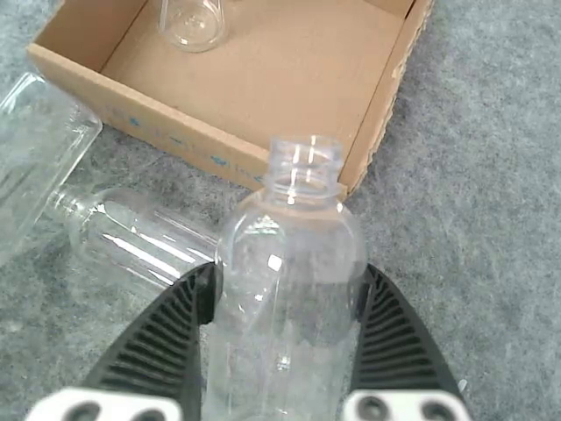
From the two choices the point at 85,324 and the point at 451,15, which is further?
the point at 451,15

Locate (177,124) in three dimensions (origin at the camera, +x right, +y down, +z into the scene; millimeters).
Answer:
(-54, -42, 190)

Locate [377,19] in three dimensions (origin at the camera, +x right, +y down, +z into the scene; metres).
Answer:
(0.060, -0.129, 0.268)

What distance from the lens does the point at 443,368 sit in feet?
0.286

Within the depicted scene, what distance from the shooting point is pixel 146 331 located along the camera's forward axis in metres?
0.096

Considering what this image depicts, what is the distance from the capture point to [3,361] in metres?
0.189

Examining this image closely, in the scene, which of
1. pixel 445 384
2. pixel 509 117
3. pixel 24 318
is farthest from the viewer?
pixel 509 117

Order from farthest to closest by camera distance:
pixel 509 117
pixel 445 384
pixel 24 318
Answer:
pixel 509 117
pixel 24 318
pixel 445 384

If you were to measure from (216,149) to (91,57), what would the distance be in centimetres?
10.4

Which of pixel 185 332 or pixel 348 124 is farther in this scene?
pixel 348 124

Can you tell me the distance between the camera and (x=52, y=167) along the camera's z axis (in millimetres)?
220

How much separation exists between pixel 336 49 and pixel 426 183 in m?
0.105

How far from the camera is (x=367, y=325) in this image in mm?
106

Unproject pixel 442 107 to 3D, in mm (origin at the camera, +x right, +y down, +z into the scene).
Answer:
(105, -71, 271)

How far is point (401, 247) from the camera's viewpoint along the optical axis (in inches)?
9.29

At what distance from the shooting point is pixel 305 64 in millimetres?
254

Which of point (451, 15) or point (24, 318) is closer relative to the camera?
point (24, 318)

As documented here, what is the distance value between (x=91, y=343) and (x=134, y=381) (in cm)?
13.6

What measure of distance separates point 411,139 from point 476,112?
0.183 feet

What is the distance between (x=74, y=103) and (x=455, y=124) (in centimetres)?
23.9

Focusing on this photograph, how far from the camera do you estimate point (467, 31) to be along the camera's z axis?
11.57 inches

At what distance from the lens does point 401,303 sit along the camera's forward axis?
0.362ft

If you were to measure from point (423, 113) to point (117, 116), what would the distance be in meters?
0.192
